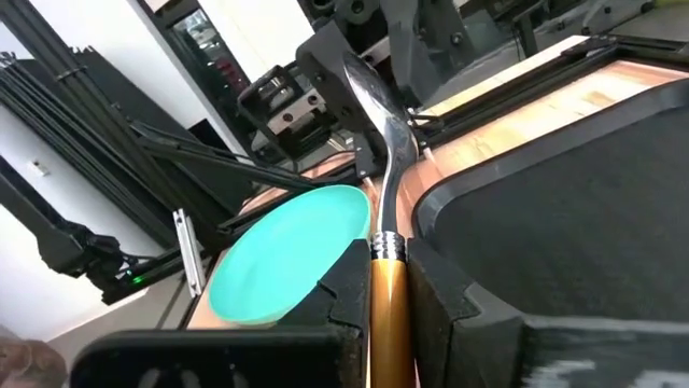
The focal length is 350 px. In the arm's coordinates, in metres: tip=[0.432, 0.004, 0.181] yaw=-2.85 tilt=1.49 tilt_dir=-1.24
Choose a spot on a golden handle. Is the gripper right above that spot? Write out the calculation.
Golden handle: pixel (388, 282)
Spot straight below the gripper: (385, 253)
Gap right in the picture ≈ 0.001 m
Gap up in the picture ≈ -0.019 m
Picture right, in the arm's axes = (cos(yaw), sin(yaw)) = (cos(-2.85), sin(-2.85)) = (-0.958, -0.287)
Picture up, in the arm's axes = (-sin(yaw), cos(yaw)) = (0.287, -0.958)
Move = gap right · picture right + gap up · picture up = 0.001 · (-0.958, -0.287) + (-0.019) · (0.287, -0.958) = (-0.006, 0.018) m
Goal = tip + move = (0.432, 0.004) + (-0.006, 0.018) = (0.426, 0.022) m
Distance to move = √((-0.006)² + 0.018²) = 0.019 m
Lined up (within 0.02 m)? 0.019 < 0.02, so yes
